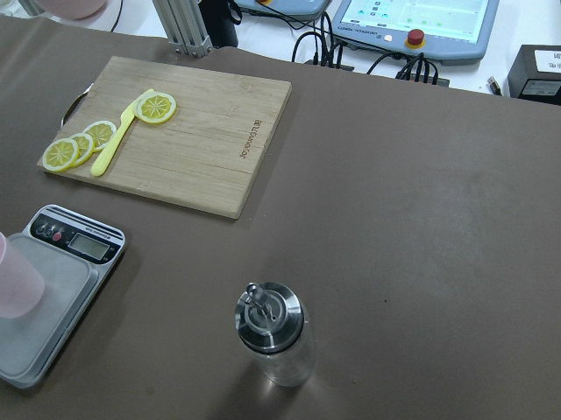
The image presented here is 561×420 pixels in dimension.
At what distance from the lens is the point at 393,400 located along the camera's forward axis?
41.2 centimetres

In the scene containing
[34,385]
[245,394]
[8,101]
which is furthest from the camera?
[8,101]

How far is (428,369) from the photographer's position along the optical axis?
1.382ft

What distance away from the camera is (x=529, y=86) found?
64.7 cm

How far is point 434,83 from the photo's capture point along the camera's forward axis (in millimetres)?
692

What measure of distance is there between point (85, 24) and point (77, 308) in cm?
77.5

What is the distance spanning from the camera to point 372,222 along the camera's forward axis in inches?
20.08

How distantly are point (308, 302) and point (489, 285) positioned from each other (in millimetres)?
205

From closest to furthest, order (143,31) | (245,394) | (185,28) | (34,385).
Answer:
(245,394), (34,385), (185,28), (143,31)

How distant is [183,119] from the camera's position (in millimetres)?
612

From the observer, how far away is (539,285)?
44.8 centimetres

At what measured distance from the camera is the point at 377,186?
21.01 inches

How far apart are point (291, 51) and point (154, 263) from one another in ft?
1.748

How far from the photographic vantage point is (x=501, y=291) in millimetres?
450

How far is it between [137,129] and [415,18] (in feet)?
1.862

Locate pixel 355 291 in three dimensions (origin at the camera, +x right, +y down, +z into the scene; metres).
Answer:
(0.086, 0.097, 0.470)

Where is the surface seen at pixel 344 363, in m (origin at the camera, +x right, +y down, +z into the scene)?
(0.067, 0.166, 0.434)

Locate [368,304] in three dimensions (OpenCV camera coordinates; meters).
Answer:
(0.099, 0.110, 0.461)

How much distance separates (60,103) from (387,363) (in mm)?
647

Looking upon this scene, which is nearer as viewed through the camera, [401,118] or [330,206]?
[330,206]

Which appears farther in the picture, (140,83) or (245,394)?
(140,83)

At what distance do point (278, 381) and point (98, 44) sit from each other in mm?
678

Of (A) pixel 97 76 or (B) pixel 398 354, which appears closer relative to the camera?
(B) pixel 398 354
